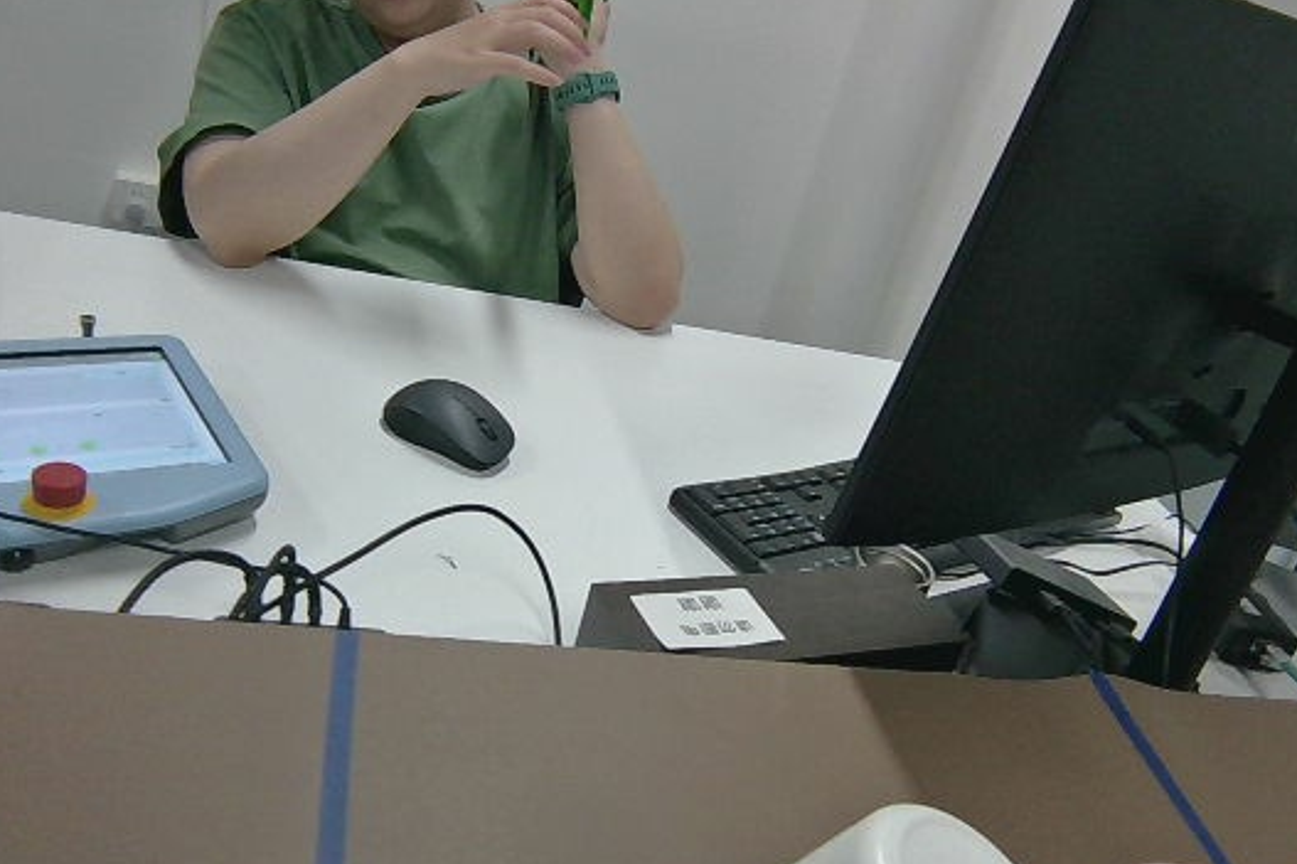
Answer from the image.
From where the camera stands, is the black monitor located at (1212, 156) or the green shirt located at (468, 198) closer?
It's the black monitor.

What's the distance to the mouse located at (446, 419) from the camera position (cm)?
The mouse located at (446, 419) sits about 86.0 cm away.

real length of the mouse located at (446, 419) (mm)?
I'd say 98 mm.

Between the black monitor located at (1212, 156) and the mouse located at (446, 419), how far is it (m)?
That's roughly 0.538 m.

